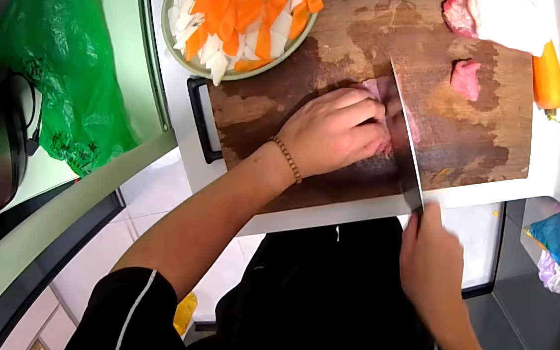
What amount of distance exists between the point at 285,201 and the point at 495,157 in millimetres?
312

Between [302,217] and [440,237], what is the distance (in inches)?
9.79

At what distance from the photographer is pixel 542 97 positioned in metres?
0.303

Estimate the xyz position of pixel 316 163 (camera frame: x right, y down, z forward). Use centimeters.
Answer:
(4.1, -1.3, 34.5)

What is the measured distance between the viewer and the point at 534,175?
404 millimetres

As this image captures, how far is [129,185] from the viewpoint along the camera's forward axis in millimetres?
1496

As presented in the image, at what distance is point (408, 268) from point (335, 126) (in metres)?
0.176

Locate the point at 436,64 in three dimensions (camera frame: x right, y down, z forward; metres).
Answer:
(0.188, -0.147, 0.334)

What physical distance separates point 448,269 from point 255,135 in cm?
28.9

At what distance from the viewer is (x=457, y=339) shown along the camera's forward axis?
25.3cm

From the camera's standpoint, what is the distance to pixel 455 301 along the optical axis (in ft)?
0.915

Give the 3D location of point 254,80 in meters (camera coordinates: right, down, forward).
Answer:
(-0.035, -0.120, 0.378)

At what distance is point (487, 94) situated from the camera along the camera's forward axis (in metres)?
0.332

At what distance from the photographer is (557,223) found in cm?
38.1

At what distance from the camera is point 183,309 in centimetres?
148.1

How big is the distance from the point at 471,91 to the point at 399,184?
0.533ft

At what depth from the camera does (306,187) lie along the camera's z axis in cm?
41.6
